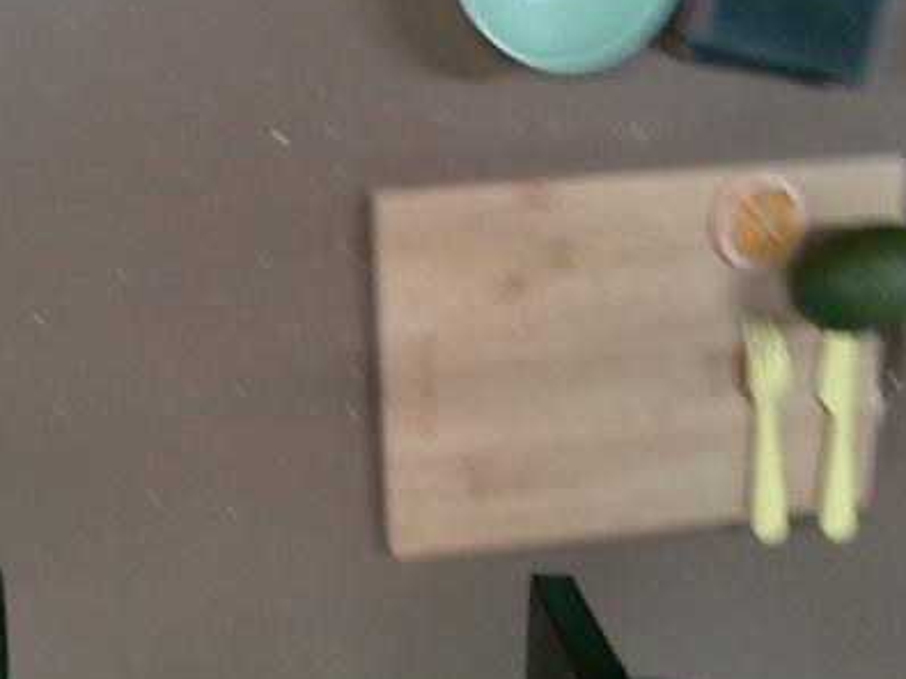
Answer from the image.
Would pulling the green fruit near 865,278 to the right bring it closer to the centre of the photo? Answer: No.
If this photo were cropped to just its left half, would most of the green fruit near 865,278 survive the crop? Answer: No.
